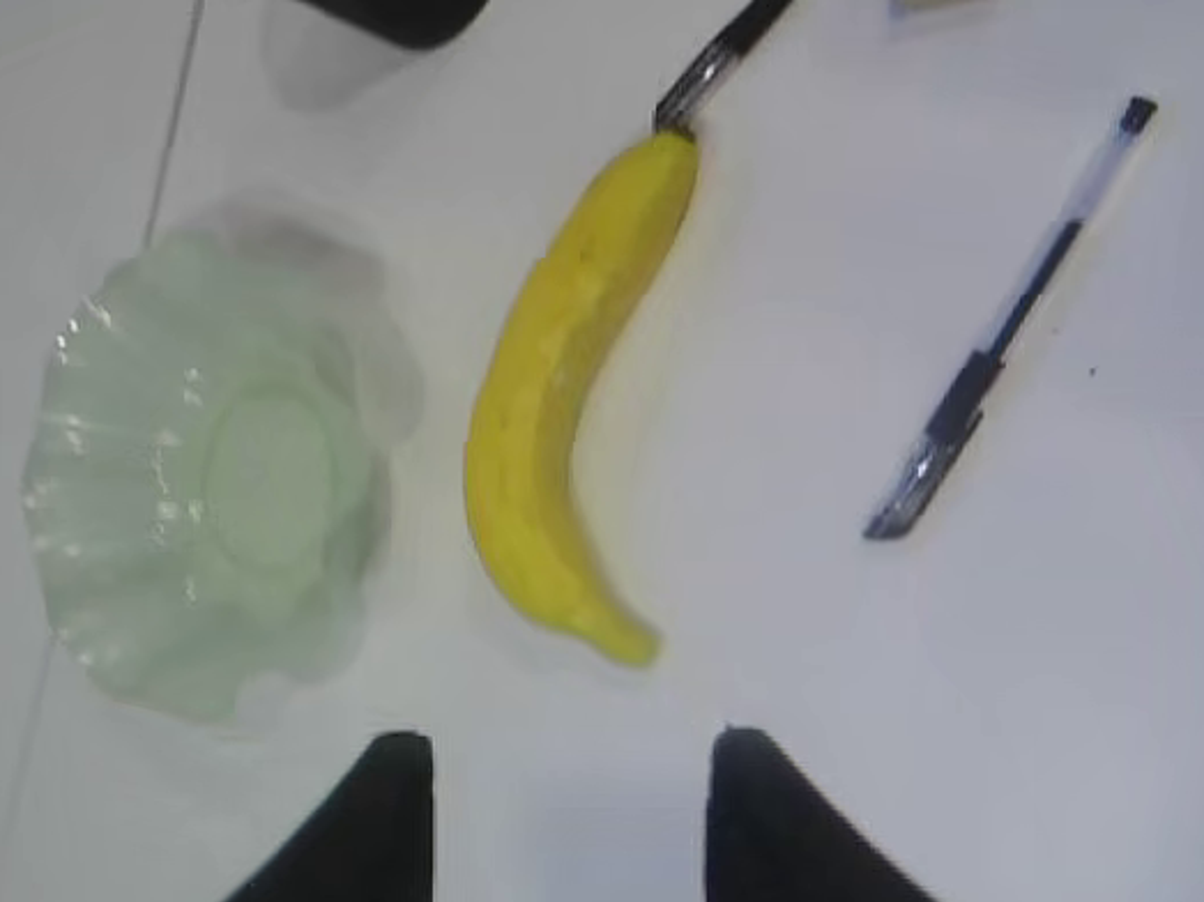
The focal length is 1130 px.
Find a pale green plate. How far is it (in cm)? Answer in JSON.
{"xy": [74, 461], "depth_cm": 56.6}
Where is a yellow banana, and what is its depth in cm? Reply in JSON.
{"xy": [558, 392], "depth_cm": 41.6}
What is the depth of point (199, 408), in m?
0.56
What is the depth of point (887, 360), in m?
0.38
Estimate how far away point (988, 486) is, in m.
0.36
